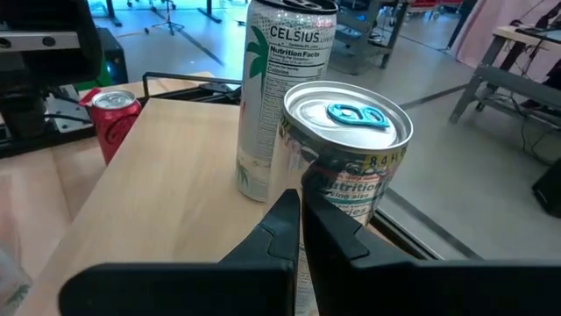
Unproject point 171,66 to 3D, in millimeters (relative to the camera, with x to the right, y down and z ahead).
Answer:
(-965, -797, 2565)

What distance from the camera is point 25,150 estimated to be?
453 millimetres

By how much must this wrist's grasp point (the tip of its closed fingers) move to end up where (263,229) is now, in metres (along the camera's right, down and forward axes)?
(-0.014, 0.001, -0.036)

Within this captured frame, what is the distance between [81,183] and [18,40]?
0.323 metres

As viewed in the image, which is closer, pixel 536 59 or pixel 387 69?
pixel 536 59

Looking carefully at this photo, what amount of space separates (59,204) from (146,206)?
0.256 metres

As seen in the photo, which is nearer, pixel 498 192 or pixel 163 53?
pixel 498 192

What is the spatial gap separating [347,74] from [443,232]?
1995 mm

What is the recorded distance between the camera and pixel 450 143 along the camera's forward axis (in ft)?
7.494

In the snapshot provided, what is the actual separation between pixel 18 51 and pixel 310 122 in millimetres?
179

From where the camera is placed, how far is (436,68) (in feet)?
11.919

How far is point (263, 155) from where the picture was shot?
0.692 feet

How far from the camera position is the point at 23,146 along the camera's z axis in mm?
449

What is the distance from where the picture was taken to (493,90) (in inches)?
96.59

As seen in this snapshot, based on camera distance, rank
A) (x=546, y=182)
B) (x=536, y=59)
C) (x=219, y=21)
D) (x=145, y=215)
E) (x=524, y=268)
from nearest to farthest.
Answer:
(x=524, y=268) → (x=145, y=215) → (x=546, y=182) → (x=536, y=59) → (x=219, y=21)

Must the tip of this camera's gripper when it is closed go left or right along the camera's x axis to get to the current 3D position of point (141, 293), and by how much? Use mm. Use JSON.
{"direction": "left", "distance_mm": 27}

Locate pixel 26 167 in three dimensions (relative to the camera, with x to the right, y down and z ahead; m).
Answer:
(-0.386, 0.019, 0.432)

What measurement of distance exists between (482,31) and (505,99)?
1.771 meters

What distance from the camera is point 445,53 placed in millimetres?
4195

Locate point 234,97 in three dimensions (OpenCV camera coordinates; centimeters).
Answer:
(-9.8, -12.8, 64.3)

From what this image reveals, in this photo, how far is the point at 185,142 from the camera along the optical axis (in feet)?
0.973

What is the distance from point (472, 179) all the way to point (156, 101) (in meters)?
2.198

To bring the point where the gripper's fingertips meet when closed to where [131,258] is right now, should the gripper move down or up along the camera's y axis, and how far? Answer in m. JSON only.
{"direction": "down", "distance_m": 0.052}

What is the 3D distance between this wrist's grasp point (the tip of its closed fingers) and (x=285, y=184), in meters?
0.018

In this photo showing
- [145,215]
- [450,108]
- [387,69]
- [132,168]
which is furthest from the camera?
[387,69]

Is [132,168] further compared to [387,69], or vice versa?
[387,69]

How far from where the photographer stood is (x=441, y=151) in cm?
217.5
